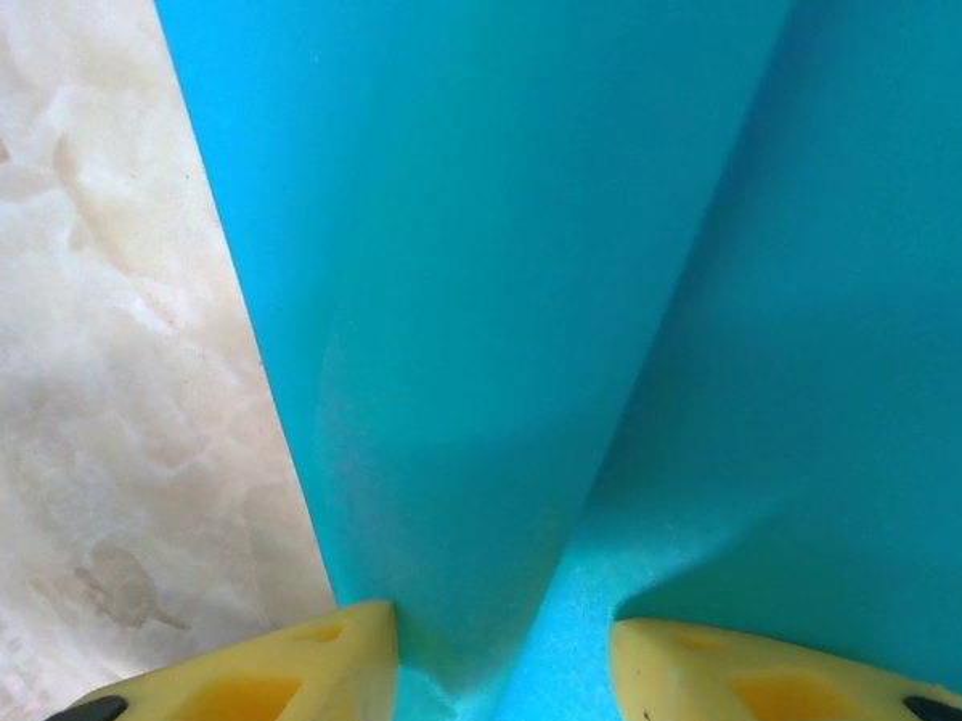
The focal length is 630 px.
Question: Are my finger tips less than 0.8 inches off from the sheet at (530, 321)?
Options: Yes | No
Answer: No

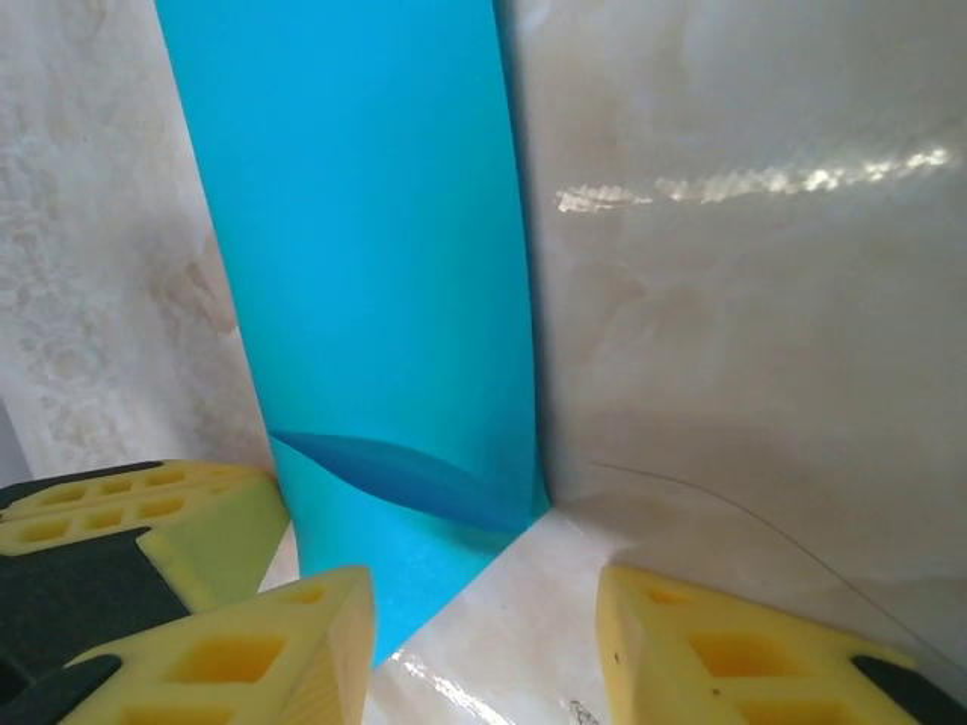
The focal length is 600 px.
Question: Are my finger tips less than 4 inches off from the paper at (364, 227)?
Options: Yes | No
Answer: Yes

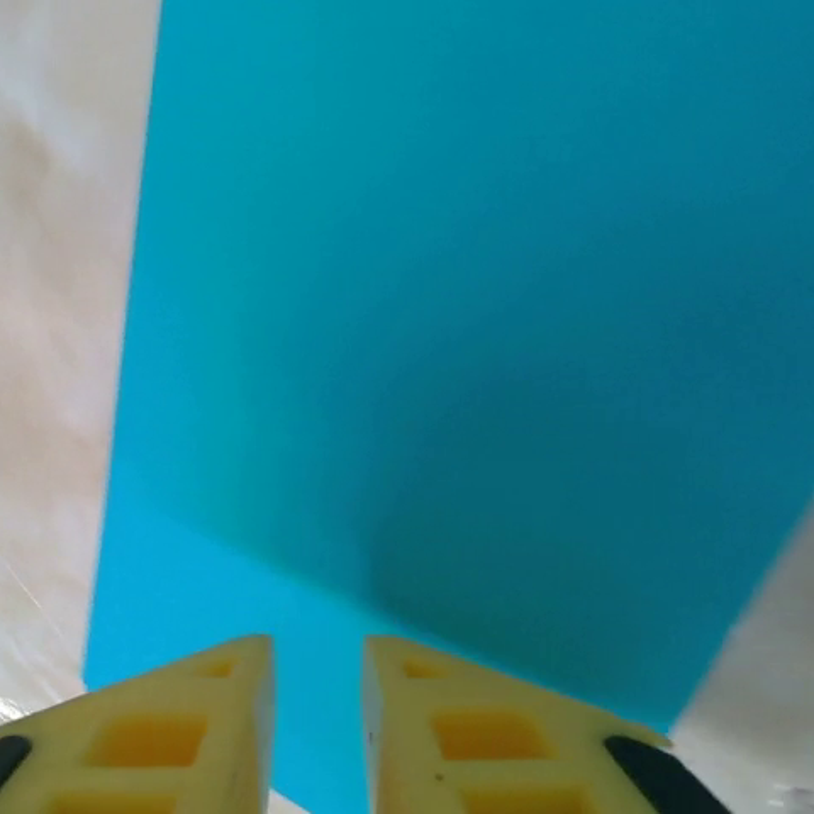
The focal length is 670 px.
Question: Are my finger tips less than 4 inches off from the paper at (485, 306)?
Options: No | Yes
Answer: Yes

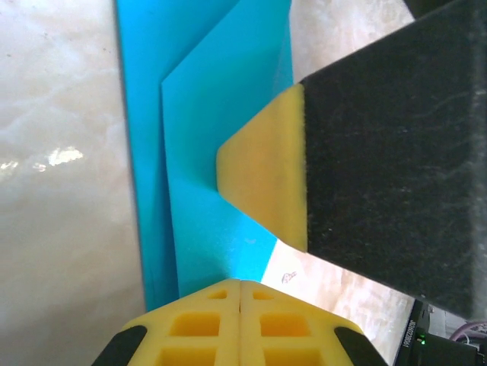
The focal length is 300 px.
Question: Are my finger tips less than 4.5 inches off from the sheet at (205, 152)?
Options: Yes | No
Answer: Yes

